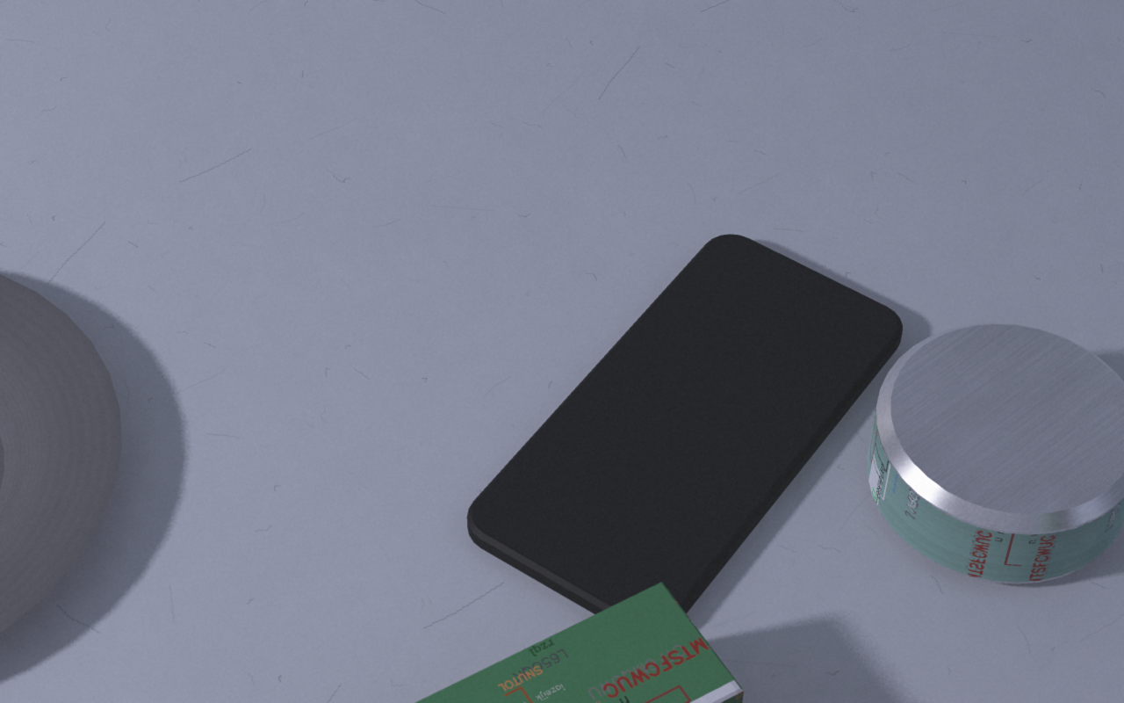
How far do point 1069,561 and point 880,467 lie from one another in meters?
0.065

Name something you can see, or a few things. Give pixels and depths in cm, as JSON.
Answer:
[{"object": "can", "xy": [1000, 452], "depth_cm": 72.6}]

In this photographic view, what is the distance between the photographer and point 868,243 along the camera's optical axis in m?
0.832

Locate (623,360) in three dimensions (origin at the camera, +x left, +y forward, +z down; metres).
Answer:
(-0.020, 0.784, 0.003)

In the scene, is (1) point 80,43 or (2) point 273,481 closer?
(2) point 273,481

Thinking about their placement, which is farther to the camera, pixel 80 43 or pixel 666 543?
pixel 80 43

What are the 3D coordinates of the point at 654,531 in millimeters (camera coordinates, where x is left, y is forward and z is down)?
(-29, 738, 57)

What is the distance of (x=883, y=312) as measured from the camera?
2.623ft

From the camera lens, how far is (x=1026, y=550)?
2.355 feet

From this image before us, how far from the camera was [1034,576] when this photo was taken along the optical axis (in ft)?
2.391

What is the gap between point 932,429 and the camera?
73.2 cm

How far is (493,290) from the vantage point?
0.815 metres

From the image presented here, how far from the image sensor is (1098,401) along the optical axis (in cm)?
74.0

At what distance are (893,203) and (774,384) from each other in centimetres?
10.5

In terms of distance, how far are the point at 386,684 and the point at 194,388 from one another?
0.444 feet

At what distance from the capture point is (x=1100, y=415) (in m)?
0.736

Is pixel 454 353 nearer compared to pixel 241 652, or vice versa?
pixel 241 652

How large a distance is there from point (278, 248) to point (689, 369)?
0.511ft
